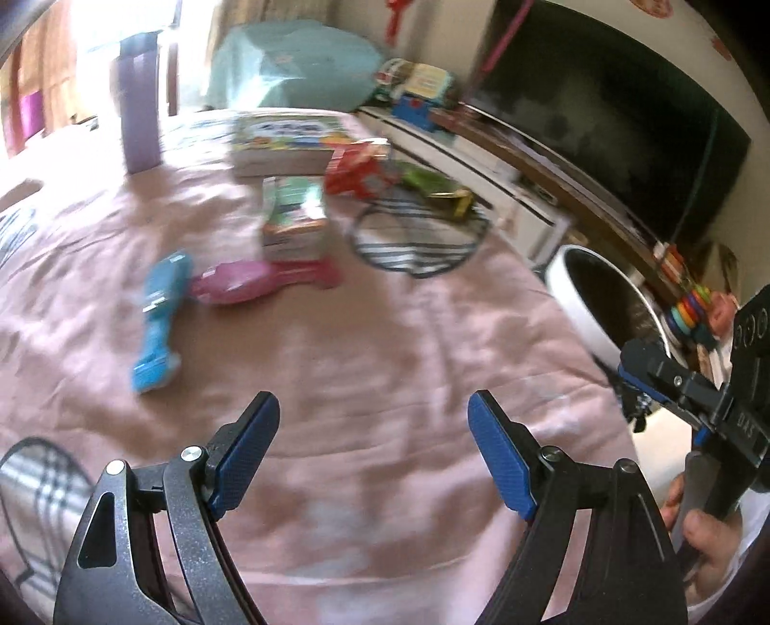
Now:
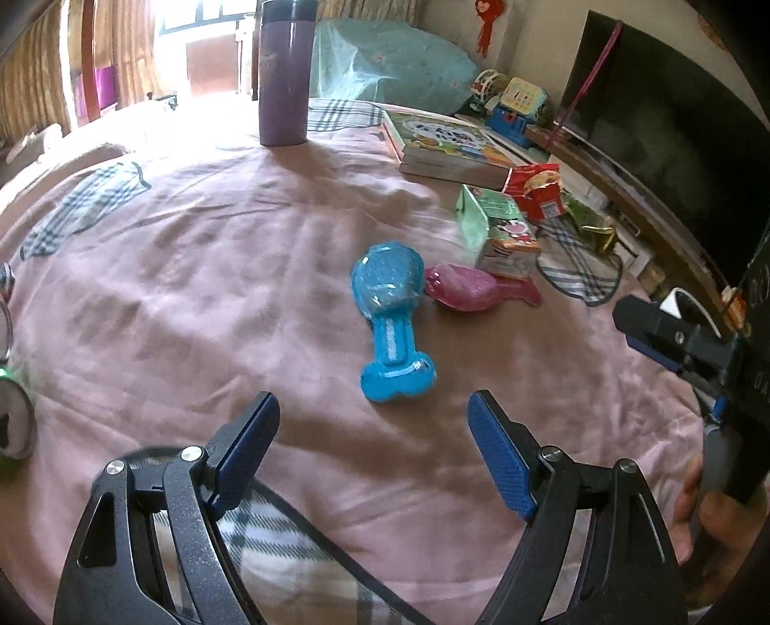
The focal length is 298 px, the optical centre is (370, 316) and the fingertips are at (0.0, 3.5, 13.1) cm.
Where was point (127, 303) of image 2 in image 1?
[12, 333]
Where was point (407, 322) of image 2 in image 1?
[164, 323]
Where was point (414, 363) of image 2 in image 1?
[157, 358]
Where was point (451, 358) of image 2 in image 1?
[212, 351]
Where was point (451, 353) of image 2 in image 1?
[213, 347]
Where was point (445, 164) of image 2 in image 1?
[270, 160]
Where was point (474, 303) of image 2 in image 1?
[234, 295]
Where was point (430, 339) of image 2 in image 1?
[197, 335]
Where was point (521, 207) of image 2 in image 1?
[336, 187]
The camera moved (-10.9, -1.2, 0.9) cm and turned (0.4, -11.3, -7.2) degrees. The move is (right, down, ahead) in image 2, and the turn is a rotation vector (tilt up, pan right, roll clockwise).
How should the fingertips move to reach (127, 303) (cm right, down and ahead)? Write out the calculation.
In image 1: (12, 333)
Lens distortion: too large to triangulate
Estimated depth ≈ 14.8 cm
Right of the camera ≈ -16.1 cm
Down from the camera ≈ -0.9 cm
From the fingertips = (right, down, depth) − fingertips = (-16.1, -0.9, 14.8) − (0.0, 3.5, 13.1) = (-16.1, -4.4, 1.7) cm
Would the fingertips close on that exact spot? no
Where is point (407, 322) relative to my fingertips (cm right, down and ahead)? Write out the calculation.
In image 1: (164, 323)
Lens distortion: too large to triangulate
Estimated depth ≈ 15.6 cm
Right of the camera = (x − centre x) × depth ÷ focal length = (407 − 370) × 15.6 ÷ 298 = 1.9 cm
Down from the camera = (y − centre y) × depth ÷ focal length = (322 − 316) × 15.6 ÷ 298 = 0.3 cm
From the fingertips = (right, down, depth) − fingertips = (1.9, 0.3, 15.6) − (0.0, 3.5, 13.1) = (1.9, -3.2, 2.5) cm
Would the fingertips close on that exact spot? no
